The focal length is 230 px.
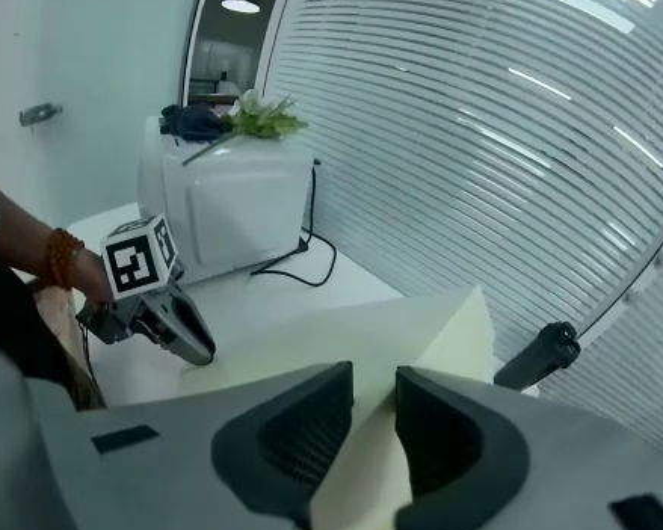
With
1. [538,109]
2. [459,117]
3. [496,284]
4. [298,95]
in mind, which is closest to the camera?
[538,109]

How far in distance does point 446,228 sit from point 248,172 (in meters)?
0.404

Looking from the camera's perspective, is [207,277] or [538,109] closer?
[538,109]

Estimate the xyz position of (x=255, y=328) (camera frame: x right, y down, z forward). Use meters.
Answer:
(-0.145, 0.119, 0.429)

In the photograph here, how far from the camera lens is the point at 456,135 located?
360 mm

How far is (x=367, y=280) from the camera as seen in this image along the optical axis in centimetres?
57.7

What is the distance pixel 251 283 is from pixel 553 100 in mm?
692

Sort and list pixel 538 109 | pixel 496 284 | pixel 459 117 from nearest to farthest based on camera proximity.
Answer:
1. pixel 538 109
2. pixel 459 117
3. pixel 496 284

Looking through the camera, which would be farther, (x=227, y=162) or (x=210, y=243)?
(x=210, y=243)

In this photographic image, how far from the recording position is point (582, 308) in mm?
298

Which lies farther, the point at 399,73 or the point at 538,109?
the point at 399,73

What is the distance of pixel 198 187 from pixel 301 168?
0.633ft

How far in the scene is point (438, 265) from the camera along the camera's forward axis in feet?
1.598

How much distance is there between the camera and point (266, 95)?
2.043 ft

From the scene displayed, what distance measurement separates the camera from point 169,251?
0.263m

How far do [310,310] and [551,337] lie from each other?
18.62 inches

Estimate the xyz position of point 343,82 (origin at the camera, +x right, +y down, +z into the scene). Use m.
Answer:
(0.012, -0.440, 0.463)

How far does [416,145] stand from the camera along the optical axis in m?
0.420

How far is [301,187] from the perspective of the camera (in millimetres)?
467

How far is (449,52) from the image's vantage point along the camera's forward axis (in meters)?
0.298

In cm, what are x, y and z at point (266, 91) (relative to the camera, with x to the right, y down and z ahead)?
(-22.4, -53.6, 61.5)

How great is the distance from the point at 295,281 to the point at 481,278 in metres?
0.422

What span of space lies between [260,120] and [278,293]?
368 mm
